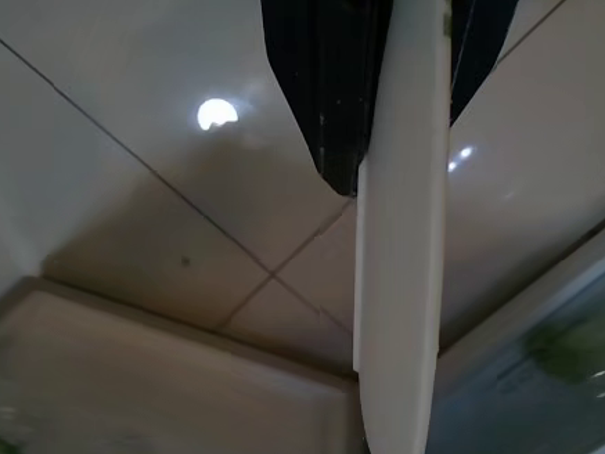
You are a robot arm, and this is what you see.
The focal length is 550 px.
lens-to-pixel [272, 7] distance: 2.9 inches
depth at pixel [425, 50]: 2.6 inches
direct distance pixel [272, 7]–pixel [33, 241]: 26.5 inches
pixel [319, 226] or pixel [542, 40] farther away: pixel [319, 226]
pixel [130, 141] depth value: 24.4 inches
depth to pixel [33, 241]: 26.1 inches
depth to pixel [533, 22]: 22.2 inches
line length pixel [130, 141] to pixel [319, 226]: 9.4 inches
